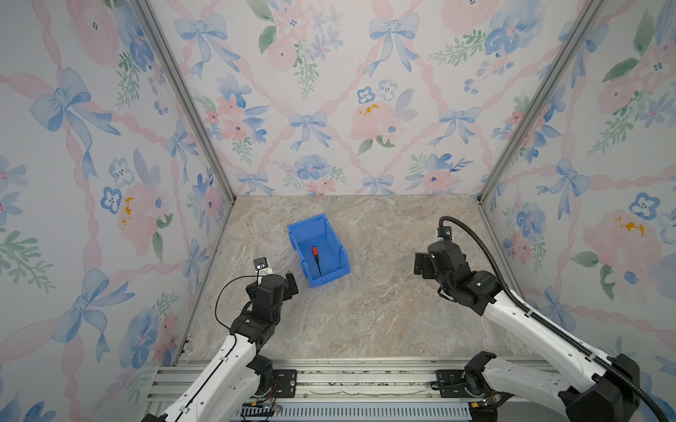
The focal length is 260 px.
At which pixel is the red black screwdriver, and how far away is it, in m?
(315, 251), 1.023 m
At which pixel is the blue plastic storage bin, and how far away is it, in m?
(317, 230), 1.051 m
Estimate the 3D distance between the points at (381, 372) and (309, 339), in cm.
24.0
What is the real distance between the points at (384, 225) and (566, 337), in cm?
73.9
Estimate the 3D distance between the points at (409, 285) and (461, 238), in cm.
31.8
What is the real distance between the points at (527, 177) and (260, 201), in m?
1.092
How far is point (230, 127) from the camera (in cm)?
99.0
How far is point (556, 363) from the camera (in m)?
0.447
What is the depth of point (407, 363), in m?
0.820
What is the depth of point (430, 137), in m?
1.029
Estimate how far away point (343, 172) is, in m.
1.165
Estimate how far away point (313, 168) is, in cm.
114.6
